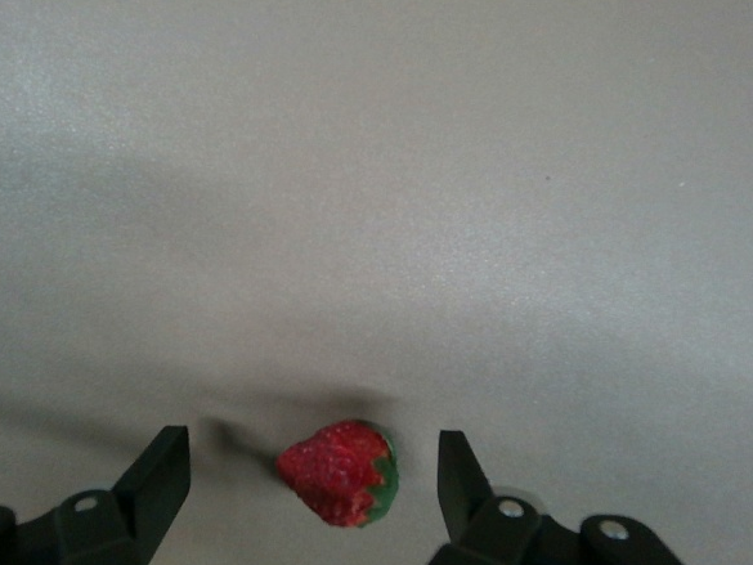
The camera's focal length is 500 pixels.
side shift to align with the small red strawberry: Right: 0.4 inches.
